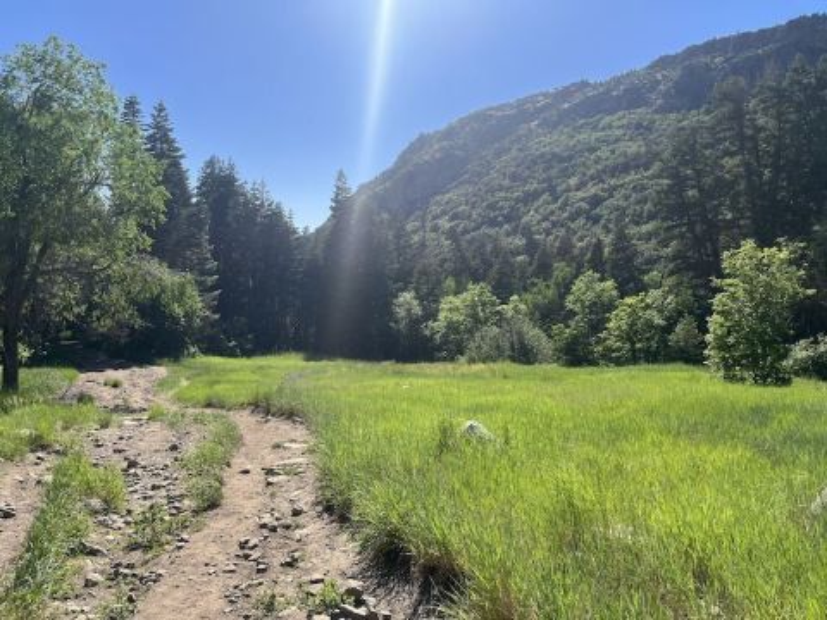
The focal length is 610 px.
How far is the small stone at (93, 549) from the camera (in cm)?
738.3
